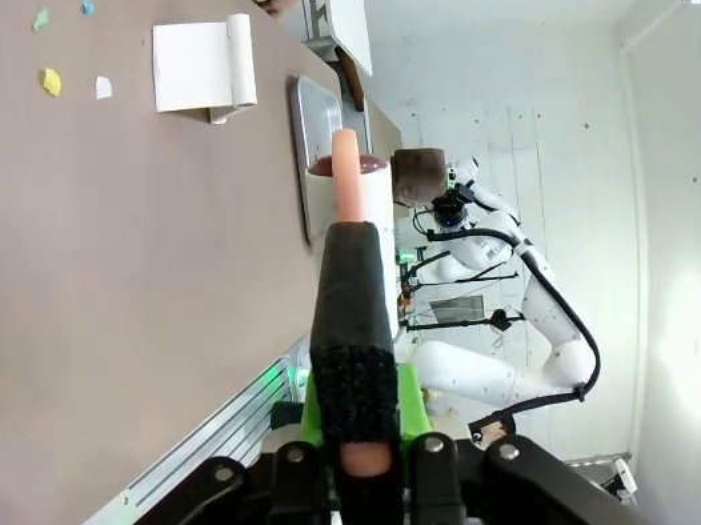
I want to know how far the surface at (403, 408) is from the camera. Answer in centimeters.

~12 cm

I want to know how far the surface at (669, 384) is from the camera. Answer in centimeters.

~314 cm

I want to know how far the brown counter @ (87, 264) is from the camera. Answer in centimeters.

~37 cm

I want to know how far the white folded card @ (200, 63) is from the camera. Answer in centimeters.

~49 cm

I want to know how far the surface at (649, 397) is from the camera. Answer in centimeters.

~358 cm

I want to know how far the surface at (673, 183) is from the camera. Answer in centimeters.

~285 cm

